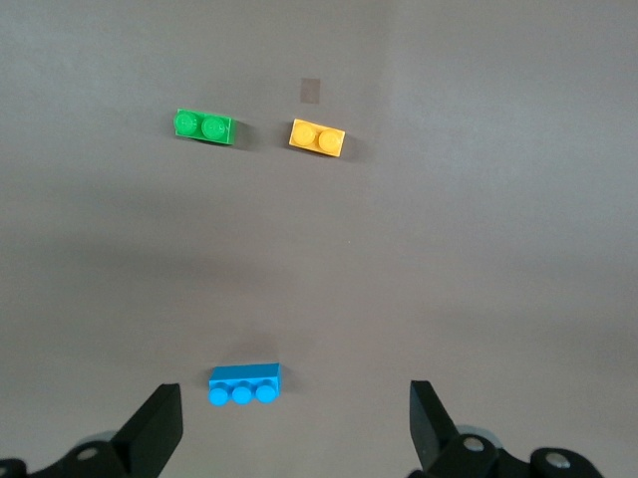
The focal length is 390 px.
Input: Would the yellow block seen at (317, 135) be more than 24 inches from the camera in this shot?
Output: No
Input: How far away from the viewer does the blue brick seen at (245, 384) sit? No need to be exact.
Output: 21 inches.
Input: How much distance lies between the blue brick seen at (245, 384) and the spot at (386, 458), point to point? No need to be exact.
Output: Just about 10 inches.
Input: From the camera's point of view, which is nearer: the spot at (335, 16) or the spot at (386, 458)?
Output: The spot at (335, 16), I think.
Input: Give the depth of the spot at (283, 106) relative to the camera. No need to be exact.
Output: It's about 19 inches away.
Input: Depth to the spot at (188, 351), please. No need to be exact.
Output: The depth is 22 inches.
